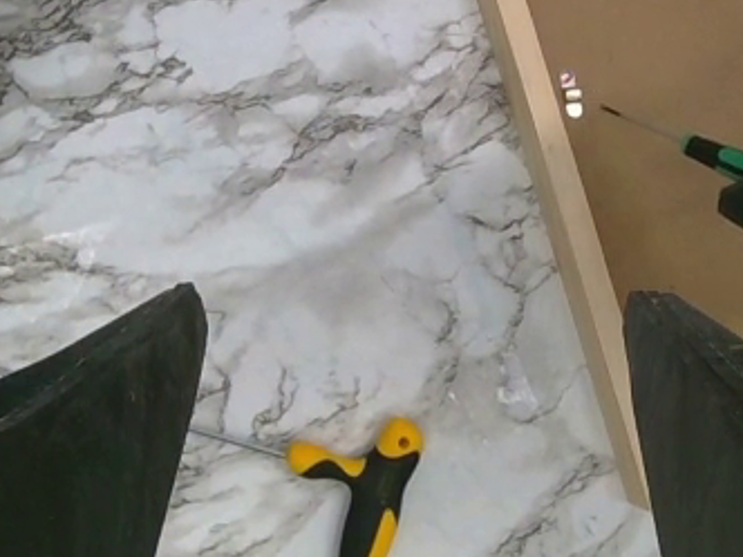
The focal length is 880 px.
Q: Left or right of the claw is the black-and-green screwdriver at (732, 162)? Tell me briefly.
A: From what I can see, right.
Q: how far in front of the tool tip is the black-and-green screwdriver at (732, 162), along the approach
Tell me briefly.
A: Something like 7 inches.
